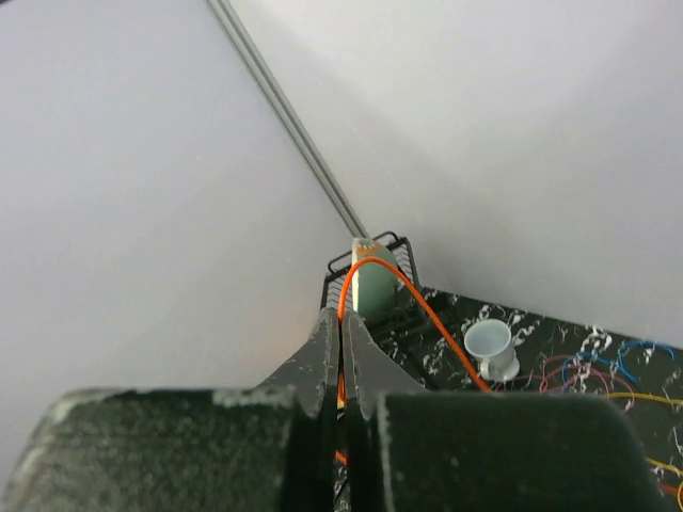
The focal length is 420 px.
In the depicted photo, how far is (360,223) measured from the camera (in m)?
1.083

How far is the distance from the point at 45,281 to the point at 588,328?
0.990m

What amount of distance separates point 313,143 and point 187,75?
29.3 centimetres

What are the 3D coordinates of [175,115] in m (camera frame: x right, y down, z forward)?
(-0.330, -0.281, 0.804)

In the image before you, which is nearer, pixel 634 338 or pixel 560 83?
pixel 560 83

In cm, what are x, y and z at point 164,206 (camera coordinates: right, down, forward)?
(-35.5, -10.7, 81.7)

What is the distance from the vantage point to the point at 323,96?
81.3 centimetres

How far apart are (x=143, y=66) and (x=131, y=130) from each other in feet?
0.391

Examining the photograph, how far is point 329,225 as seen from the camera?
41.46 inches

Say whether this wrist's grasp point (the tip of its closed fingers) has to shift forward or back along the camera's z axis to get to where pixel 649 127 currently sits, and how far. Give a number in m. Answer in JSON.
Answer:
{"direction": "forward", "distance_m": 0.324}

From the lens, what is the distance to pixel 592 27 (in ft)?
1.442

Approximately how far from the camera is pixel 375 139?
804mm

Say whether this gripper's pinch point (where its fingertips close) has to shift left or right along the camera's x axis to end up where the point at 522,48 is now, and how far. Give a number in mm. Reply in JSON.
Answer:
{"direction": "right", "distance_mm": 216}

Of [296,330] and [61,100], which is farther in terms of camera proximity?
[296,330]

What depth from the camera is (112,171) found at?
0.755 m

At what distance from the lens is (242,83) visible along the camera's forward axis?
872mm

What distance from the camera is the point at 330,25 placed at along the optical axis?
67.3 centimetres

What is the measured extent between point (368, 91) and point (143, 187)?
457 mm

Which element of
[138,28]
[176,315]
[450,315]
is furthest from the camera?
[450,315]

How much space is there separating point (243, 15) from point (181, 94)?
192mm

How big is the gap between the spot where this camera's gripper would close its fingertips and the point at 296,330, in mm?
914

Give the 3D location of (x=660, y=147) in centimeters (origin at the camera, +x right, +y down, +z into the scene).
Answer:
(36.7, -13.2, 48.2)

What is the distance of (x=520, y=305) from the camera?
2.923ft

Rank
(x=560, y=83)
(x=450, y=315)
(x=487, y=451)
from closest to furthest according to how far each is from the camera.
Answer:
(x=487, y=451), (x=560, y=83), (x=450, y=315)

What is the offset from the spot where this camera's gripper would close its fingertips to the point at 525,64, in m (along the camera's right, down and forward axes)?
(0.225, -0.263, 0.365)

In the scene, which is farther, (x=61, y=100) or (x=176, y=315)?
(x=176, y=315)

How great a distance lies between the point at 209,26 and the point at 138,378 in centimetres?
71.4
